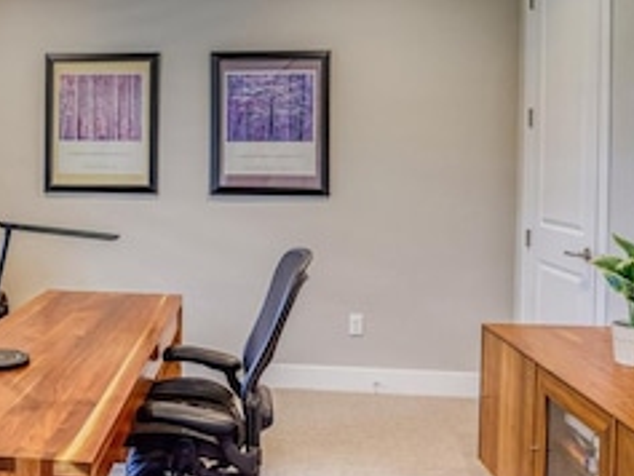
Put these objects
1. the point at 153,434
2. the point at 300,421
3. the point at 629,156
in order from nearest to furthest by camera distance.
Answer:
the point at 153,434, the point at 629,156, the point at 300,421

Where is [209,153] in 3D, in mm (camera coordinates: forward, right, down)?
(3837, -625, -482)

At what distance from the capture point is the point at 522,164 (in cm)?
393

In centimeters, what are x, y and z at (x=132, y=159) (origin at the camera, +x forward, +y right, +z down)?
(380, -107, -46)

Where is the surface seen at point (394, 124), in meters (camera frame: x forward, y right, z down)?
(3.93, 0.38, -0.64)

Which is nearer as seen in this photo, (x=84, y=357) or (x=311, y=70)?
(x=84, y=357)

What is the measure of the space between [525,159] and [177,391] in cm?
244

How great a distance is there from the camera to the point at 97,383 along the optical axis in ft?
5.49

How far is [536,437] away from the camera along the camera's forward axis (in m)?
2.43

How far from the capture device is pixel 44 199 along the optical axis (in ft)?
12.4

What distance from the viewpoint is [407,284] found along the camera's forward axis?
402 cm

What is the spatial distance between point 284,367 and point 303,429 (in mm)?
585

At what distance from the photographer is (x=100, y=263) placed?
12.6ft

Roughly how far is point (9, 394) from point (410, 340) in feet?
9.10

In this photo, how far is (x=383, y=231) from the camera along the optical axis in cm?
398

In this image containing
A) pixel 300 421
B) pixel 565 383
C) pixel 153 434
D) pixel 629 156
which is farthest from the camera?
pixel 300 421

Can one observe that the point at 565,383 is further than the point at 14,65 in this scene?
No

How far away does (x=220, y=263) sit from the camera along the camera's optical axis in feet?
12.8

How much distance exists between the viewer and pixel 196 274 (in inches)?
153

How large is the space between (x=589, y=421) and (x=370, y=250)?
6.45ft

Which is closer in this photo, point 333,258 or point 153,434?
point 153,434

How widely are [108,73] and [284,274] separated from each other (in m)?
2.14

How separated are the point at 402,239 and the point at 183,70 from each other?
153 centimetres
